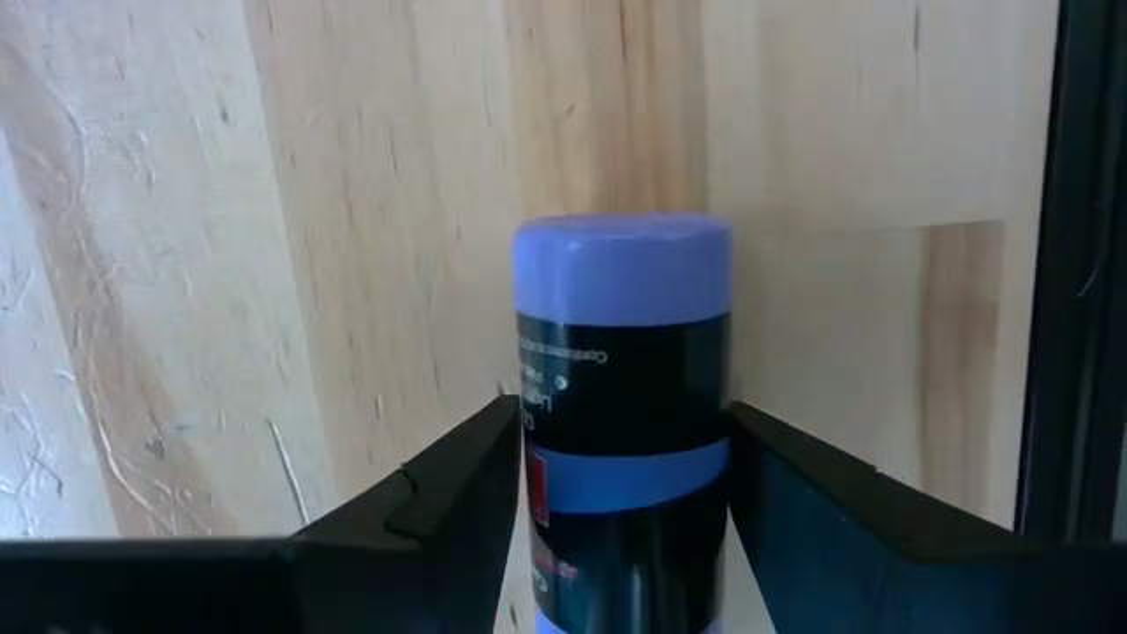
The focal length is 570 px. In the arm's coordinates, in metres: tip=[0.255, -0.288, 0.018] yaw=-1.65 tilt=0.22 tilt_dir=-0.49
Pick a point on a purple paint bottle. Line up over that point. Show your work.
Purple paint bottle: pixel (620, 353)
Where the gripper would land: (621, 421)
Offset right in the image ≈ -0.004 m
Offset up in the image ≈ 0.019 m
Image right, in the arm's axes = (cos(yaw), sin(yaw)) = (cos(-1.65), sin(-1.65)) = (-0.079, -0.997)
Image up, in the arm's axes = (-sin(yaw), cos(yaw)) = (0.997, -0.079)
Move = offset right × image right + offset up × image up = -0.004 × (-0.079, -0.997) + 0.019 × (0.997, -0.079) = (0.019, 0.002) m
Goal = tip + move = (0.255, -0.288) + (0.019, 0.002) = (0.274, -0.286) m
Distance to move = √(0.019² + 0.002²) = 0.019 m
Lined up before the move (within 0.02 m)? 0.019 < 0.02, so yes
